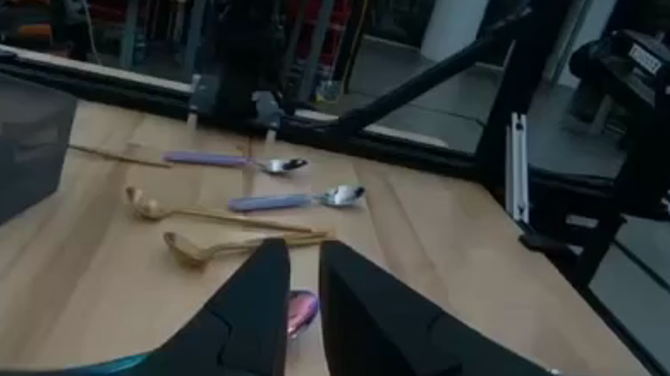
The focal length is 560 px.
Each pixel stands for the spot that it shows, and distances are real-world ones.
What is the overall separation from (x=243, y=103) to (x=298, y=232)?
0.839 feet

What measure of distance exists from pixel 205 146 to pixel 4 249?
0.31m

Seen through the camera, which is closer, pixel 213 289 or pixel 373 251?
pixel 213 289

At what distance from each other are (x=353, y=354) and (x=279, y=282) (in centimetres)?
1.5

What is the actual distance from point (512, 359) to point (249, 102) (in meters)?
0.67

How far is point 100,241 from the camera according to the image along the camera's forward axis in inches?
16.25

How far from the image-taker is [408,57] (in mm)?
4604

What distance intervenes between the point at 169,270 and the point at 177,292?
1.11 inches

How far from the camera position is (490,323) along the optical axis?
1.554 ft

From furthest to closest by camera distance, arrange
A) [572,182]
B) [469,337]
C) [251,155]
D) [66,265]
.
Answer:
[572,182]
[251,155]
[66,265]
[469,337]

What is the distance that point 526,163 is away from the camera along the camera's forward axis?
745 mm

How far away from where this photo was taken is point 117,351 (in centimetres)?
31.5

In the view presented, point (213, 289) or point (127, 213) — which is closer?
point (213, 289)

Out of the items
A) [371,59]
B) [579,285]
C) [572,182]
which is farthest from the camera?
[371,59]

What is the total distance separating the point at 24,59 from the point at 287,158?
1.312 ft

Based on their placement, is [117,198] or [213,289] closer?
[213,289]

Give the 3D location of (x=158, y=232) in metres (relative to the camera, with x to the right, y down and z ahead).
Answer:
(-0.147, 0.037, 0.452)

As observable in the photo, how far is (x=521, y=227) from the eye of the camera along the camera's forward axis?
0.69m

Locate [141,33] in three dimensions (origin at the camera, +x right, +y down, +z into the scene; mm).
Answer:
(-1077, -864, 2971)

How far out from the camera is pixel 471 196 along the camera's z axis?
29.10 inches

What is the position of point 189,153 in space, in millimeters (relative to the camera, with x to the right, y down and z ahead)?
(-164, -39, 613)

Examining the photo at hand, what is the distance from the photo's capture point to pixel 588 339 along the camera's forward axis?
0.50m

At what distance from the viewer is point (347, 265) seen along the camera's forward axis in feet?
0.31
